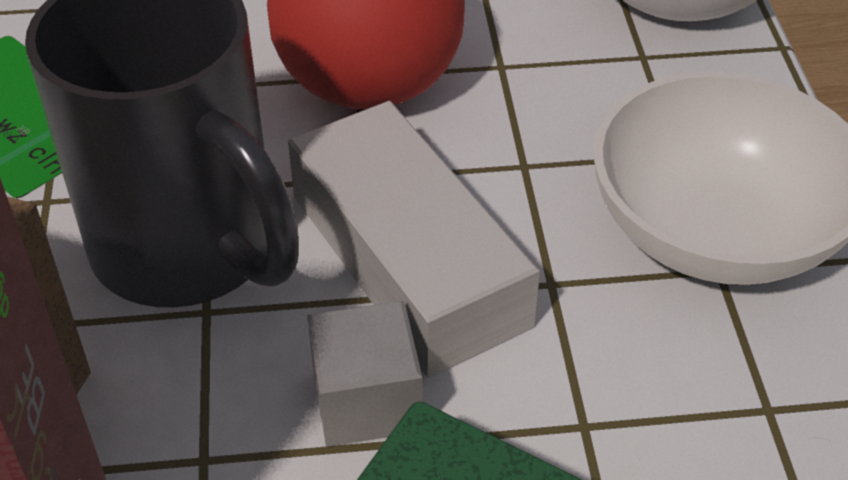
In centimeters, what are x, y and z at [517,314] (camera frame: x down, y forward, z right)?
(2.4, 40.4, 3.0)

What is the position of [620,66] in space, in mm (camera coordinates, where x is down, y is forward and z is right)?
(-71, 510, 81)

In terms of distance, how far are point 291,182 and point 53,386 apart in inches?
7.30

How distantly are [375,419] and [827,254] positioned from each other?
0.15 metres

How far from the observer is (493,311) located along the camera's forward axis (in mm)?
396

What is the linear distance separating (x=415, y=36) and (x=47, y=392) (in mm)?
212

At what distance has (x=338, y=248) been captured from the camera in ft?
1.42

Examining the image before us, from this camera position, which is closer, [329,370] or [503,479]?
[503,479]

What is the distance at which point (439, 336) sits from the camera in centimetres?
38.8

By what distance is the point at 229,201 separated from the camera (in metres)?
0.40

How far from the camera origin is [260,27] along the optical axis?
0.53 m

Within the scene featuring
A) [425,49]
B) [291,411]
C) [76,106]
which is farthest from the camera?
[425,49]

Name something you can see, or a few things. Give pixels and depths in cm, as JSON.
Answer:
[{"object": "bowl", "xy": [726, 176], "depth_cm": 46.0}, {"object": "cube", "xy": [363, 370], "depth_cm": 36.6}]

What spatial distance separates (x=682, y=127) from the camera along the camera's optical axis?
0.46 meters

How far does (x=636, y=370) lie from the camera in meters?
0.40

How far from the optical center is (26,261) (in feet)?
0.89

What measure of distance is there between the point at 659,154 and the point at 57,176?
22.5 centimetres

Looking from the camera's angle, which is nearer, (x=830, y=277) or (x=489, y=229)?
(x=489, y=229)
